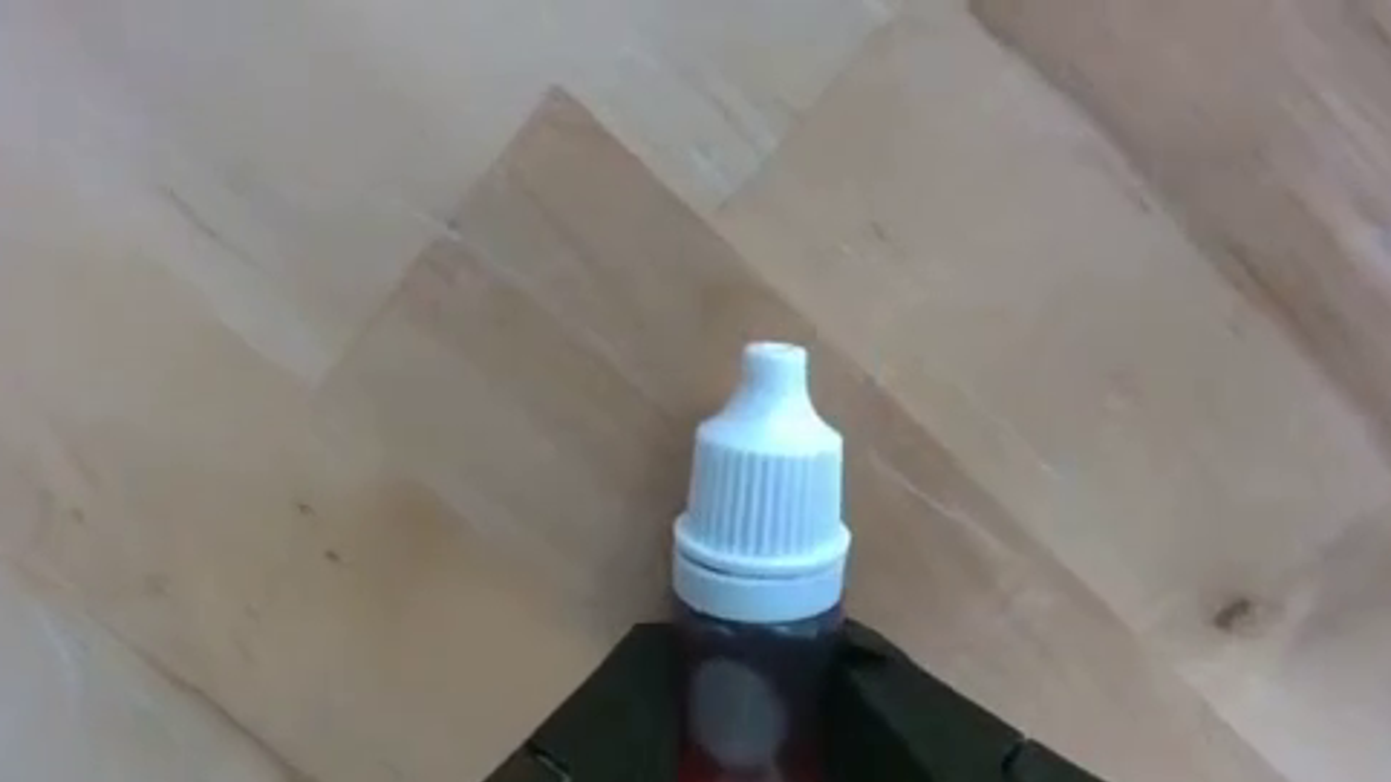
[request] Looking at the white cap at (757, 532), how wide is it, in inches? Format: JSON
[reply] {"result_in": 0.6}
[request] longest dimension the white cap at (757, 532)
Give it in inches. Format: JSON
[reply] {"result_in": 1.0}
